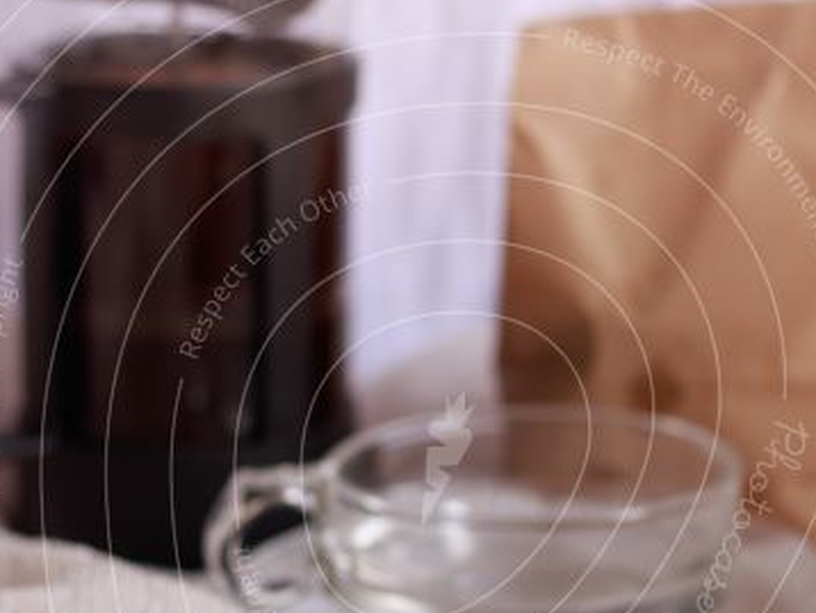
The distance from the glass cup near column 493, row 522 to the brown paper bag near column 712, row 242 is 109 mm.
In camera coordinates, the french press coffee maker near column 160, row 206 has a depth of 1028 mm.
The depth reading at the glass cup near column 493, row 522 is 1043 mm.
